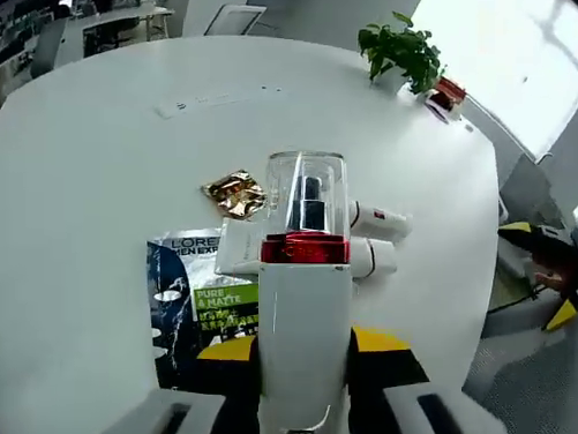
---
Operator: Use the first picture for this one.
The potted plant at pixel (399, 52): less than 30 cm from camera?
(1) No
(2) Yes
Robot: 1
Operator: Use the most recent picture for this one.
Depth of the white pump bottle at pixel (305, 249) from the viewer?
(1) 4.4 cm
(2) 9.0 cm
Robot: 2
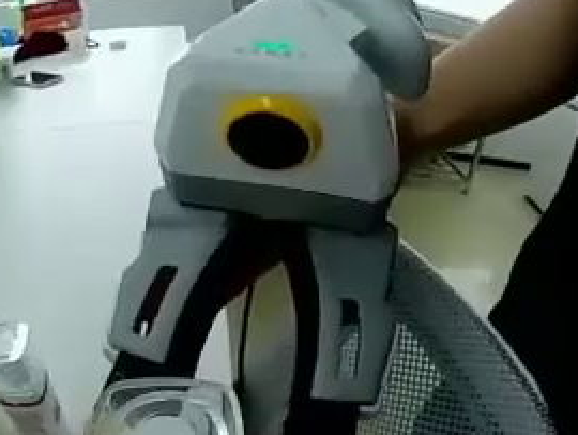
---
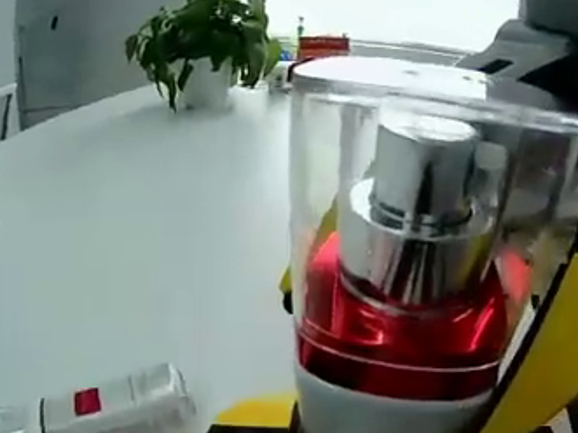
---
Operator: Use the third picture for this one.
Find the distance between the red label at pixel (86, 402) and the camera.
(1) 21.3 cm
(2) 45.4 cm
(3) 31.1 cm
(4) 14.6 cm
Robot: 4
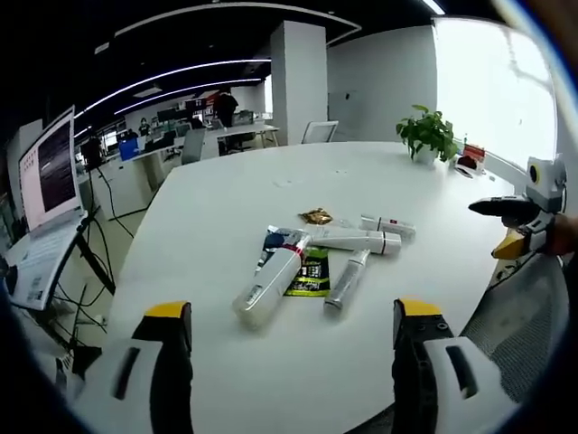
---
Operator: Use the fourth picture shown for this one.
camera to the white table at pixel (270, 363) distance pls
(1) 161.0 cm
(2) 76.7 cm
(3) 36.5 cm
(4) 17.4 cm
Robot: 4
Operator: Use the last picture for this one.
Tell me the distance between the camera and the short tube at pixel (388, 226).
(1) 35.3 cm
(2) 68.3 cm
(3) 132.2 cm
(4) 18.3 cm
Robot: 1
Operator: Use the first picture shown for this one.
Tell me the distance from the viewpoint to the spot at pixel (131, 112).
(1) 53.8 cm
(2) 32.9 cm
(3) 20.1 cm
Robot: 2
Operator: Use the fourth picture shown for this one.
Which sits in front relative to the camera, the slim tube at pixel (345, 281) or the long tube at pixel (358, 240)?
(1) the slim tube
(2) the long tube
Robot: 1
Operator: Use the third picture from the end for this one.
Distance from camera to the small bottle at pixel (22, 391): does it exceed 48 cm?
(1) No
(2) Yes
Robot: 1
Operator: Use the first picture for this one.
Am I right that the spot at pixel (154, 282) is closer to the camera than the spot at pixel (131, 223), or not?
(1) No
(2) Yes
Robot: 2
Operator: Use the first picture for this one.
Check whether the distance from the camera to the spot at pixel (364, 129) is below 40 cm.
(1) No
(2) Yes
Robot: 1
